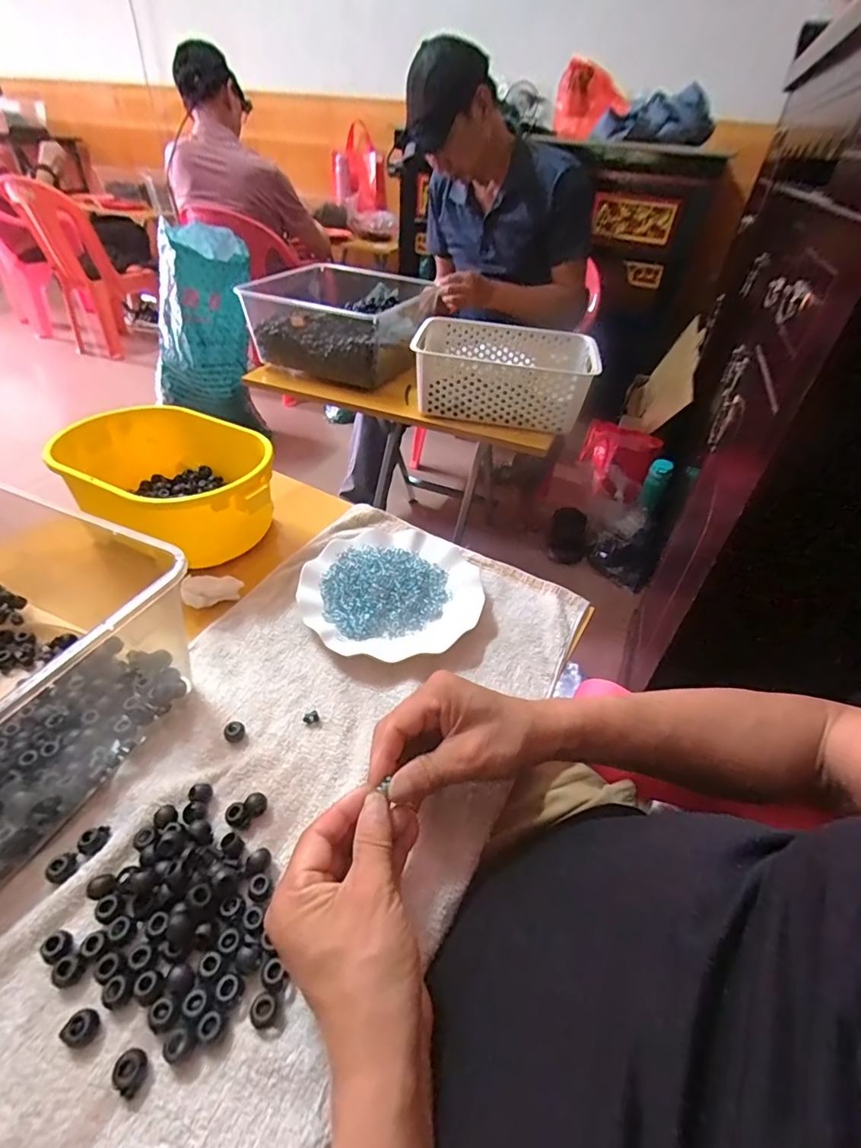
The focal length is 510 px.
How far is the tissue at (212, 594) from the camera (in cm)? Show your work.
Endpoints: (180, 592), (241, 592)
Actual size: about 6.2 cm
Size in the image = 241 - 180 = 61 px
Distance = focal length * actual size / size in the image = 510 * 6.2 / 61 = 51.8 cm
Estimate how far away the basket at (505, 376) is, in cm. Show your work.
Endpoints: (410, 347), (601, 372)
Actual size: about 34.1 cm
Size in the image = sqrt((601 - 410)^2 + (372 - 347)^2) = 193 px
Distance = focal length * actual size / size in the image = 510 * 34.1 / 193 = 90.1 cm
